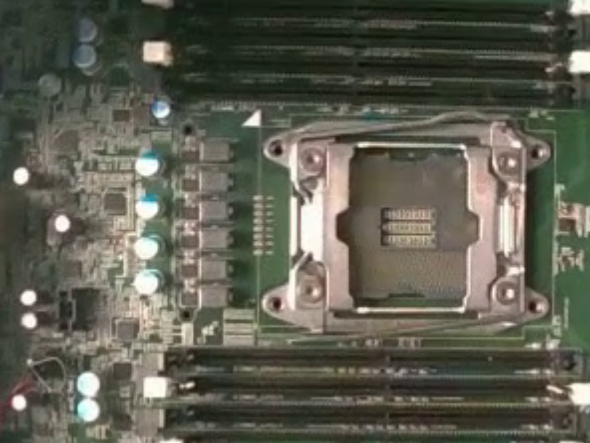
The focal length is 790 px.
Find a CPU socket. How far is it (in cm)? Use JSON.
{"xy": [407, 210], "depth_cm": 28.4}
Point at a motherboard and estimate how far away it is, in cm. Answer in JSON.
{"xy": [353, 238], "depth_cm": 28.2}
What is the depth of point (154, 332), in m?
0.28
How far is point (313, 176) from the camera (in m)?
0.28
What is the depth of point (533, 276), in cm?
28.8
